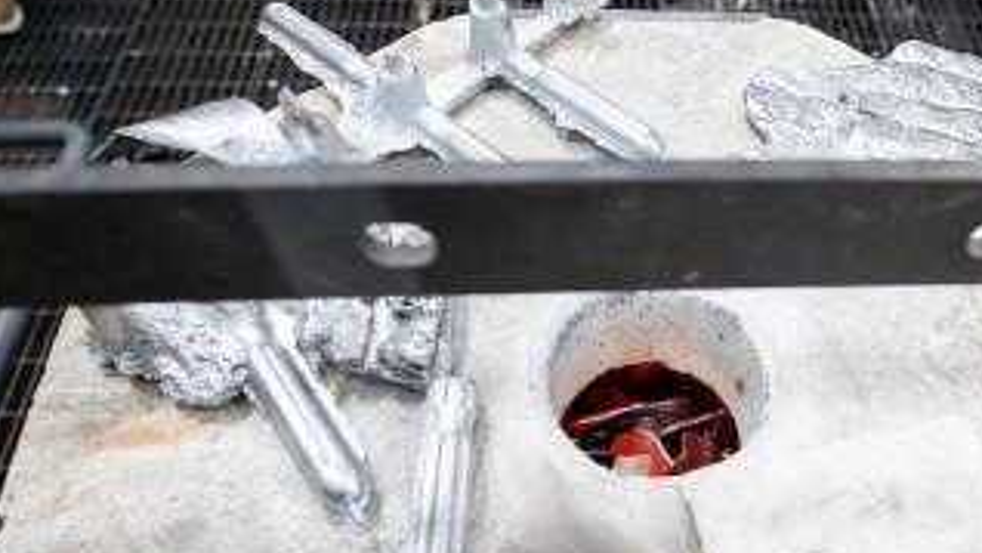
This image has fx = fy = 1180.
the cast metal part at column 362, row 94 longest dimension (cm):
39.0
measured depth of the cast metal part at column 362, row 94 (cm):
93.0
